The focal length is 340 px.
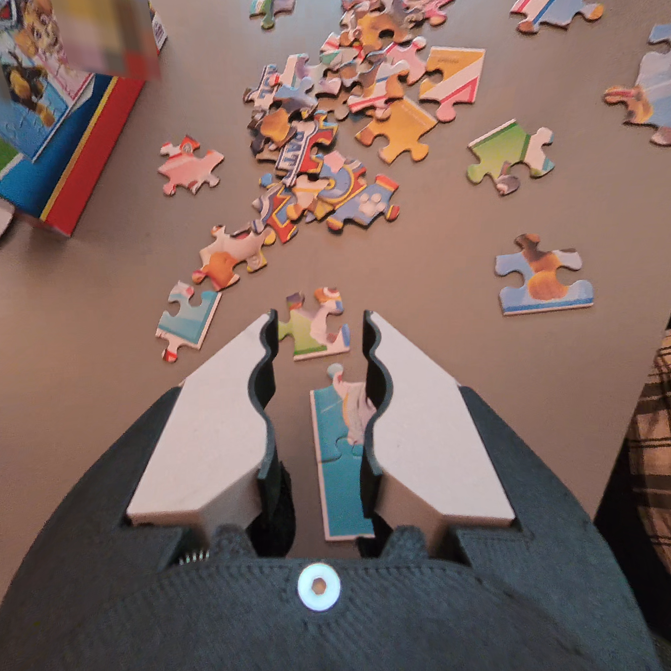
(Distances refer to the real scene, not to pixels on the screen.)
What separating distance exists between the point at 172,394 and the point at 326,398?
0.356 feet

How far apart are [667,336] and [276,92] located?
351 mm

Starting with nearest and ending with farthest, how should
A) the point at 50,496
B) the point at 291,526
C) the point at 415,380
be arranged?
1. the point at 415,380
2. the point at 291,526
3. the point at 50,496

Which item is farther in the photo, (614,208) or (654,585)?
(654,585)

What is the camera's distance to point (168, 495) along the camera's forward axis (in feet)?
0.206

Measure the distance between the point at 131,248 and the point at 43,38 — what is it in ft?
0.389

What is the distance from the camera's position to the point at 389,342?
113mm

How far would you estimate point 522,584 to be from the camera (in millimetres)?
52

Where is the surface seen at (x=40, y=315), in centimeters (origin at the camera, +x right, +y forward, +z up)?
(-20.7, 23.0, 1.3)

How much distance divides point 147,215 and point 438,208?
19.5 cm

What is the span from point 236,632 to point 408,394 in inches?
2.47

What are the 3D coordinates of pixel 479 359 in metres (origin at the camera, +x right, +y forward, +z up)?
(0.076, 0.181, -0.013)

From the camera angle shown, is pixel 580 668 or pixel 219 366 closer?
pixel 580 668

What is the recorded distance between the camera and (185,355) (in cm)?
20.7

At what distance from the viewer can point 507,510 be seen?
0.206 ft

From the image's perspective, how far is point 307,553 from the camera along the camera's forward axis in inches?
6.68

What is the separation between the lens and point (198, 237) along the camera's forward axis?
0.226 m

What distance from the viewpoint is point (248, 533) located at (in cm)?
17.1

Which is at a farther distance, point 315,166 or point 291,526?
point 315,166

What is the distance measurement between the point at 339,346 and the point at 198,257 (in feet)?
0.370

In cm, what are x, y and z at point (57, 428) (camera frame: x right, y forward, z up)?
(-17.8, 20.7, -6.0)

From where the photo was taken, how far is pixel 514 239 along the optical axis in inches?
7.67

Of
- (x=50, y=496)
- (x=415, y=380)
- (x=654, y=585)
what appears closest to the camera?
(x=415, y=380)
